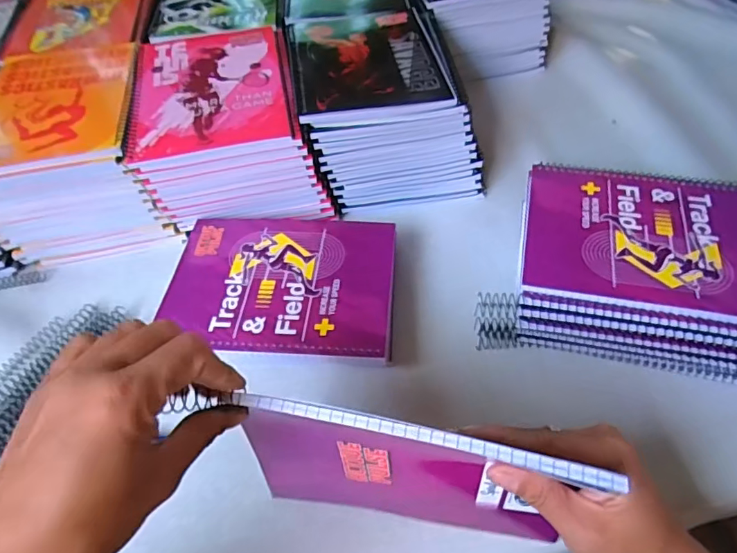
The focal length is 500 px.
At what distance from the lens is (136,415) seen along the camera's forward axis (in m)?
0.20

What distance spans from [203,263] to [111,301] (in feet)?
0.35

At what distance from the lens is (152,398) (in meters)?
0.20

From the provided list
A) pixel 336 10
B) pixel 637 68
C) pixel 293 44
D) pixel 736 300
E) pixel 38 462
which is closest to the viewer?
pixel 38 462

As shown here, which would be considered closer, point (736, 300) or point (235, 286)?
point (736, 300)

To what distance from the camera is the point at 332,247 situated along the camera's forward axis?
1.496 ft

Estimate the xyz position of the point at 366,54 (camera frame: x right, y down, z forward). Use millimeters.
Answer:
(-3, -233, 519)

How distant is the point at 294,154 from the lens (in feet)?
1.51

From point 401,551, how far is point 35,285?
1.419ft

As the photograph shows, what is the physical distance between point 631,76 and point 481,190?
32.0 cm

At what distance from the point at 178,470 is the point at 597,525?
20.3 cm

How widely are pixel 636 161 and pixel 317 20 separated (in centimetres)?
39.7

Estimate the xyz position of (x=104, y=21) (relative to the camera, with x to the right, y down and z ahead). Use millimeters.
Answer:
(-321, -310, 603)

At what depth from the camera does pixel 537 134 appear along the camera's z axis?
1.955 feet

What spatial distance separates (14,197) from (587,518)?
0.53 meters

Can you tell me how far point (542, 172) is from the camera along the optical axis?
0.45m

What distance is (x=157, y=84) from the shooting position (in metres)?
0.50

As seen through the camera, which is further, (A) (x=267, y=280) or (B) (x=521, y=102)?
(B) (x=521, y=102)

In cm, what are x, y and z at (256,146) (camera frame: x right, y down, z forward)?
(-10.2, -11.8, 45.1)

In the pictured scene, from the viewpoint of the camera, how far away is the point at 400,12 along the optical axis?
57.8 cm

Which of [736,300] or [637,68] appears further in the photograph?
[637,68]

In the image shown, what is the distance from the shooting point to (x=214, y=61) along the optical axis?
522 mm

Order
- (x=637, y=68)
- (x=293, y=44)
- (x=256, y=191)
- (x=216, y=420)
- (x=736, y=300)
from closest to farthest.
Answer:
(x=216, y=420)
(x=736, y=300)
(x=256, y=191)
(x=293, y=44)
(x=637, y=68)
